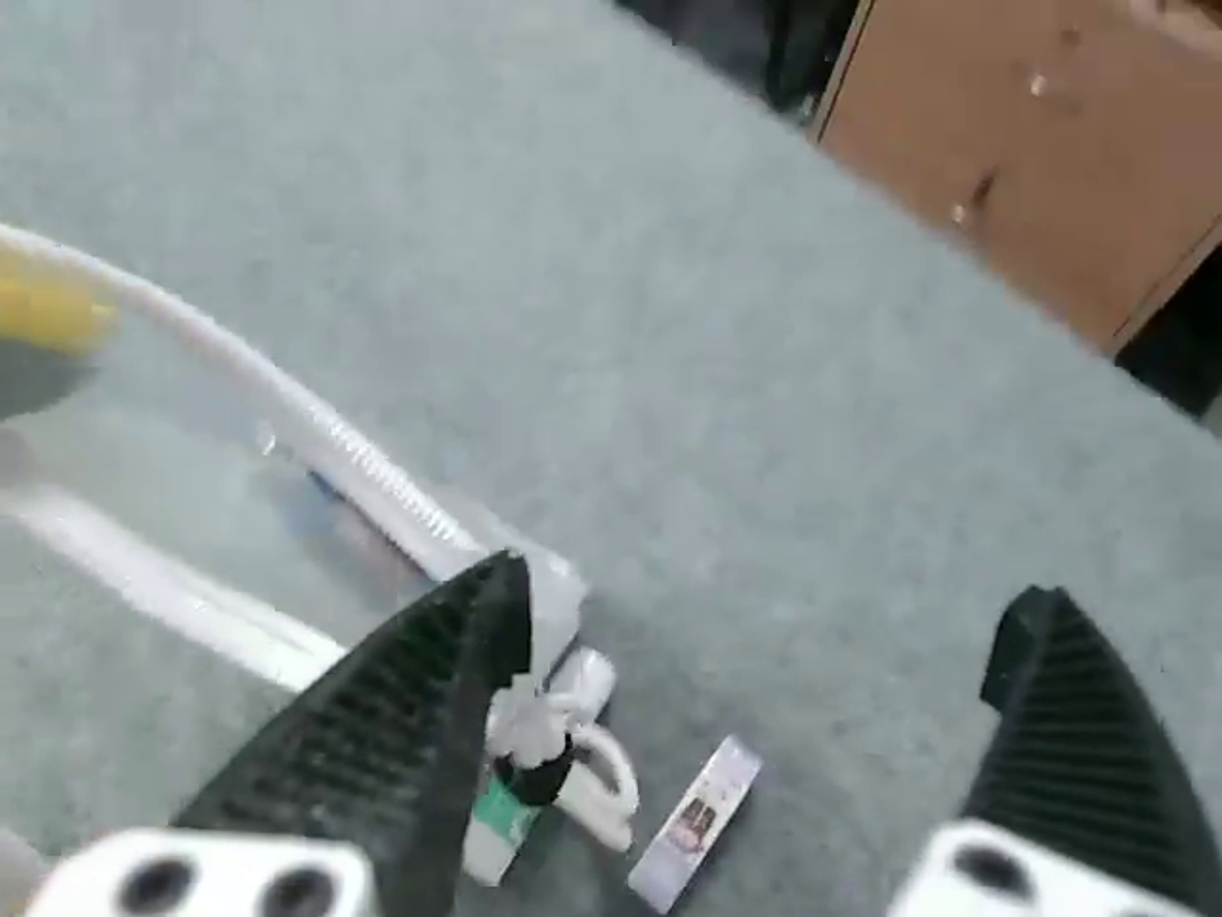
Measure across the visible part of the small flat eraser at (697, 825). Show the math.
Actual size ~ 1.7 cm
Opposite edges: (674, 809), (717, 839)
Apparent size = sqrt((717 - 674)**2 + (839 - 809)**2) = 52 px
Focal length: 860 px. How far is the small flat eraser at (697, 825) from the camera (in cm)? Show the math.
Distance = focal length * actual size / apparent size = 860 * 1.7 / 52 = 28.1 cm
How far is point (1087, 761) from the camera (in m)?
0.087
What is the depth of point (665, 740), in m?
0.320
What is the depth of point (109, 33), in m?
0.504
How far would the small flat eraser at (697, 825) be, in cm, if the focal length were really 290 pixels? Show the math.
Distance = focal length * actual size / apparent size = 290 * 1.7 / 52 = 9.5 cm
